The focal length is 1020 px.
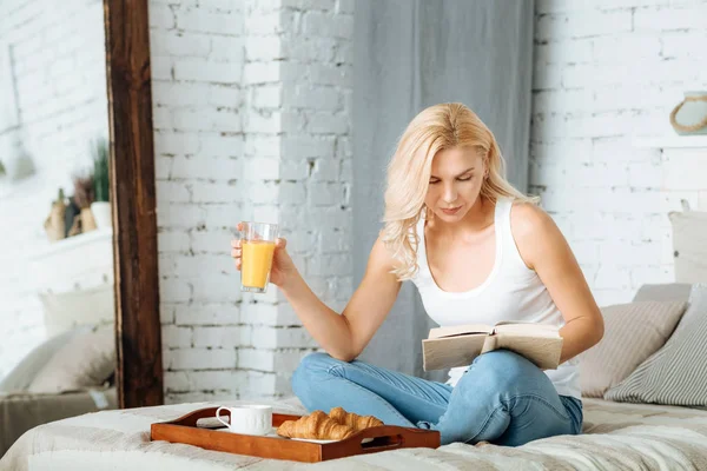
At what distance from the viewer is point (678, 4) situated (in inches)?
147

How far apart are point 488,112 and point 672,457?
7.11 feet

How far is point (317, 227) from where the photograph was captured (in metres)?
3.62

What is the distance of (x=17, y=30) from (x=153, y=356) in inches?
46.0

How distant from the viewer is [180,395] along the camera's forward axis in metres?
3.61

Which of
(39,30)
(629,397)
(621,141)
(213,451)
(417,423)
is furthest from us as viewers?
(621,141)

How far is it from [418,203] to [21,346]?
1.61 meters

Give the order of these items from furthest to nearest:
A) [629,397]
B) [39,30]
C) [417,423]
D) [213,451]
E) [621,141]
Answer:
[621,141] > [39,30] > [629,397] > [417,423] > [213,451]

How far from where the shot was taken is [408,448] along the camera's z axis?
1854mm

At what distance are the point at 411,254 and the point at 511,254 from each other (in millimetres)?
256

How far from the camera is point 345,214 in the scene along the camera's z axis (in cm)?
367

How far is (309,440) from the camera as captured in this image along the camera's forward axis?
1.78m

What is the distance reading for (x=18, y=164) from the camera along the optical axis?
10.6 ft

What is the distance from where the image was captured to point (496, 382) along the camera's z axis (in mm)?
1959

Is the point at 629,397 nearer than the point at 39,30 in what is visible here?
Yes

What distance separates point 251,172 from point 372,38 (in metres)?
0.64

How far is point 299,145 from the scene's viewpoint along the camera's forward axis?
11.8 ft

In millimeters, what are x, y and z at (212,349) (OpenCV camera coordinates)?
(-503, 406, 3639)

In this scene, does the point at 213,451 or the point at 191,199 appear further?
the point at 191,199

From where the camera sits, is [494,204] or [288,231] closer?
[494,204]

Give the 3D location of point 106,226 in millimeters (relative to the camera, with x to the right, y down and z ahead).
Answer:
(-826, -30, 3408)

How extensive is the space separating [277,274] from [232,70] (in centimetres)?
149

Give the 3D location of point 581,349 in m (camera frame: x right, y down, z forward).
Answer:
(0.48, 0.24, 2.14)
